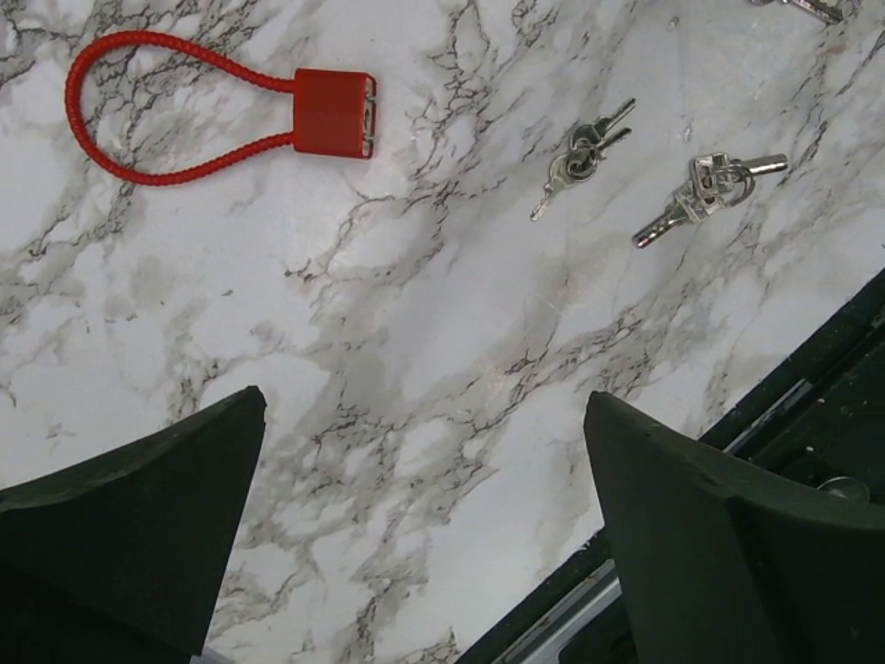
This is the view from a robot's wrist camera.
Question: lateral delta fingertips to the key at pixel (560, 180)
Give it in inches.
Answer: right: 2.3 in

